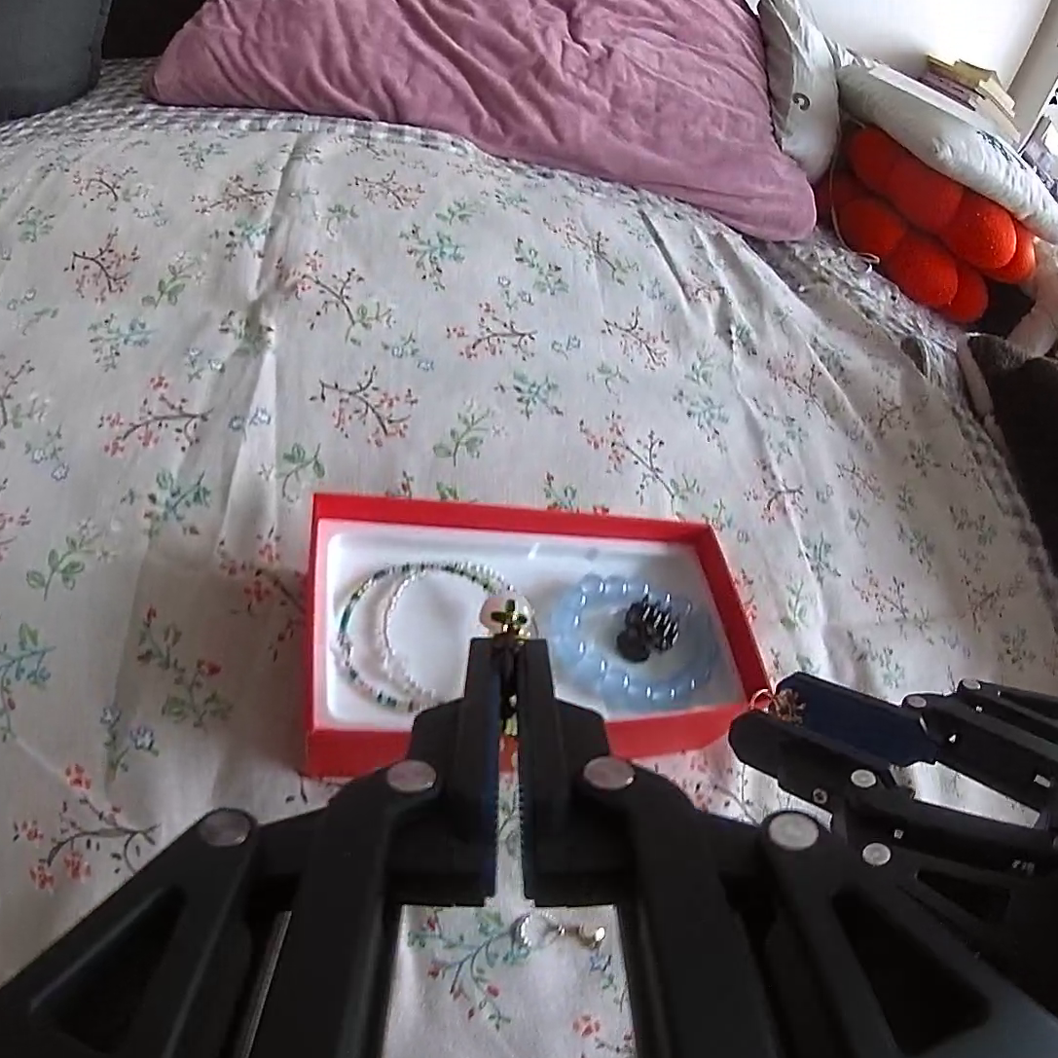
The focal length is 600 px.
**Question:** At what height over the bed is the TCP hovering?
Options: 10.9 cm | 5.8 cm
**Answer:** 10.9 cm

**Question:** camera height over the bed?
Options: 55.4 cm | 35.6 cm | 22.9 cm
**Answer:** 22.9 cm

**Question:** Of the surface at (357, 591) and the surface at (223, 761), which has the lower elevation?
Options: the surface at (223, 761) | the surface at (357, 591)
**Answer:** the surface at (223, 761)

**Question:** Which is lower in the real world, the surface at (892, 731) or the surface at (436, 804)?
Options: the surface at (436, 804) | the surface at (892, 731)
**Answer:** the surface at (892, 731)

